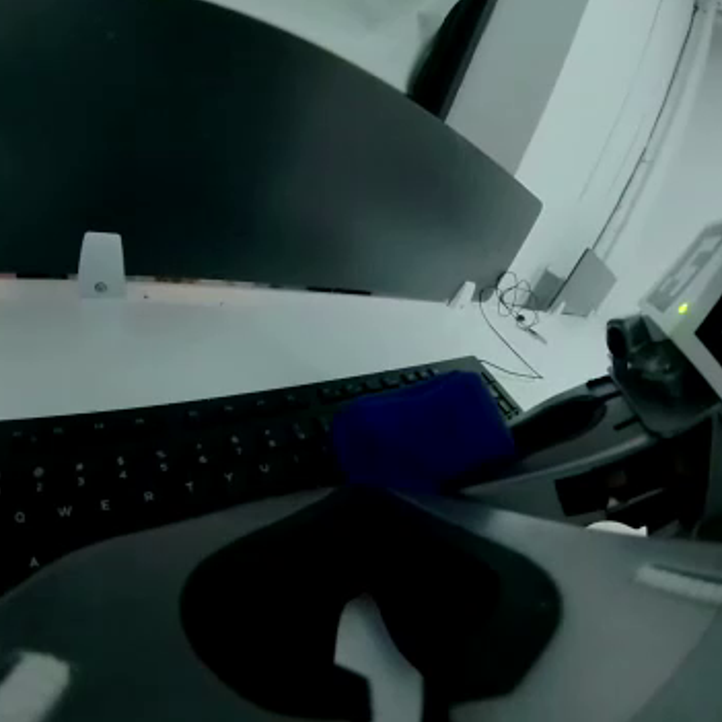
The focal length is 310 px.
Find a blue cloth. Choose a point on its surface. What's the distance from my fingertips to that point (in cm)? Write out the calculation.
Where the fingertips would meet: at (382, 479), depth ≈ 11.0 cm
Blue cloth: at (422, 437), depth ≈ 14.7 cm
Forward = object depth − fingertip depth = 14.7 − 11.0 = 3.7 cm
Right of the fingertips ≈ 2.2 cm
Down from the fingertips ≈ -0.4 cm
Straight-line distance = √(forward² + right² + down²) = √(3.7² + 2.2² + (-0.4)²) = 4.3 cm
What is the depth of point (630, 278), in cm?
124.9
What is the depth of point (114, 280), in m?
0.23
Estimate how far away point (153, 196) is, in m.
0.22
